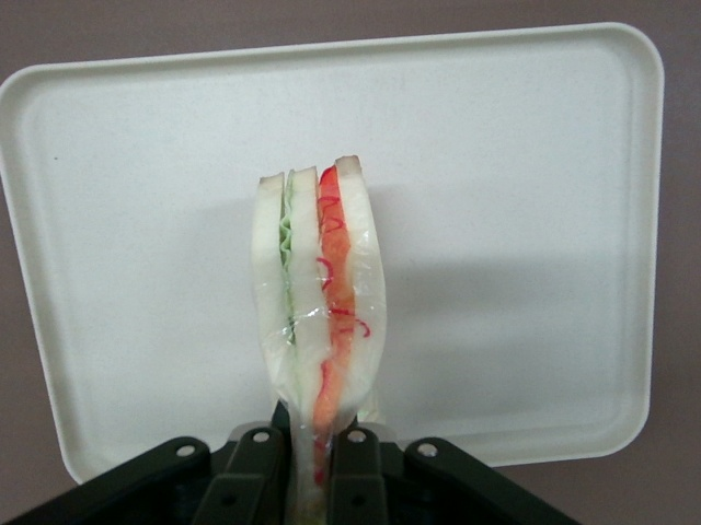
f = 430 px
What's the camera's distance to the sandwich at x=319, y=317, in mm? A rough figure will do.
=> ~149 mm
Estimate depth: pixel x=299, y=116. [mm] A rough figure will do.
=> ~248 mm
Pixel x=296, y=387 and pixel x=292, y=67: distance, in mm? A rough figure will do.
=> ~187 mm
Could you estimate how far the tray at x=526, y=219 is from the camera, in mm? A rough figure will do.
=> ~262 mm
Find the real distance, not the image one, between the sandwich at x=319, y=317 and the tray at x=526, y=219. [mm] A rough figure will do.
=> ~171 mm
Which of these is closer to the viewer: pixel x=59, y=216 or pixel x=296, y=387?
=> pixel x=296, y=387
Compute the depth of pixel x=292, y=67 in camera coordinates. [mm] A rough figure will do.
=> ~244 mm
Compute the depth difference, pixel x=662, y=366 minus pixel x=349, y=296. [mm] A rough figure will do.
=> ~129 mm
